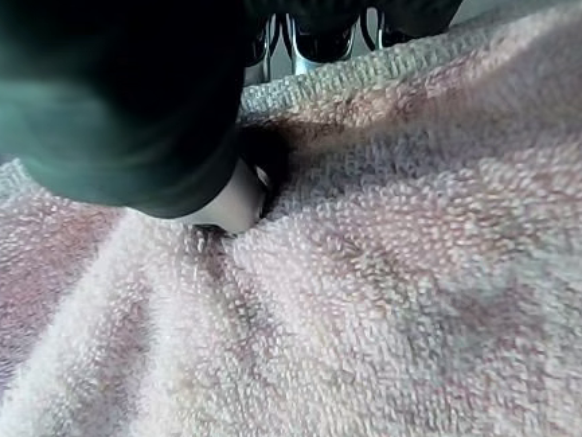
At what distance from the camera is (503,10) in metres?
0.11

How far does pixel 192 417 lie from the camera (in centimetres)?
9.2

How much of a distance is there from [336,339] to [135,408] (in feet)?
0.16

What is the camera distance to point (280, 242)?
0.09 meters

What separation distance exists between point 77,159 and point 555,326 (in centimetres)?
9.4

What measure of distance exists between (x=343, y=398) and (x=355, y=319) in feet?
0.06

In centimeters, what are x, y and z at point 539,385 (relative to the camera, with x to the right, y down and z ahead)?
(5.0, 3.4, 8.7)

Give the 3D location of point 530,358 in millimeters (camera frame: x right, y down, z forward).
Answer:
(48, 28, 87)

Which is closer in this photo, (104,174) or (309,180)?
(104,174)

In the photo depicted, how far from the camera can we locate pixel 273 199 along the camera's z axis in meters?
0.09

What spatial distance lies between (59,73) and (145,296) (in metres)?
0.06

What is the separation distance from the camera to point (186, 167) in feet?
0.22

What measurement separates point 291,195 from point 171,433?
0.06 metres

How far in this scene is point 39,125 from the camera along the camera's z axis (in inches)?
2.04

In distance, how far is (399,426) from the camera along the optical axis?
85mm

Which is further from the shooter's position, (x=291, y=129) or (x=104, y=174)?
(x=291, y=129)

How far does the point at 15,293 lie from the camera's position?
0.10 meters

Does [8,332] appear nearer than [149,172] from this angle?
No

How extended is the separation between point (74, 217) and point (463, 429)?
9.8cm

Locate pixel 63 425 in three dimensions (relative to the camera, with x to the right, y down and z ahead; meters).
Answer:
(-0.052, 0.047, 0.095)

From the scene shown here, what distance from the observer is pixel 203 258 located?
0.10 m
